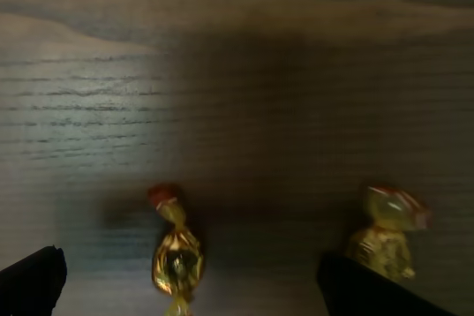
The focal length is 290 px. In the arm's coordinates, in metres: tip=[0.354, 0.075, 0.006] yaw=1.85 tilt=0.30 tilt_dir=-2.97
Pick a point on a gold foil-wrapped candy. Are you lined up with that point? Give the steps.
Gold foil-wrapped candy: pixel (176, 259)
Where the gripper would land: (194, 234)
Error right in the picture ≈ -0.007 m
Error up in the picture ≈ -0.009 m
Picture right, in the arm's axes = (cos(yaw), sin(yaw)) = (cos(1.85), sin(1.85)) = (-0.276, 0.961)
Picture up, in the arm's axes = (-sin(yaw), cos(yaw)) = (-0.961, -0.276)
Move = error right · picture right + error up · picture up = -0.007 · (-0.276, 0.961) + (-0.009) · (-0.961, -0.276) = (0.011, -0.004) m
New position = tip + move = (0.354, 0.075) + (0.011, -0.004) = (0.365, 0.071) m
Distance to move = √(0.011² + (-0.004)²) = 0.012 m
Lined up (within 0.02 m)? 0.012 < 0.02, so yes
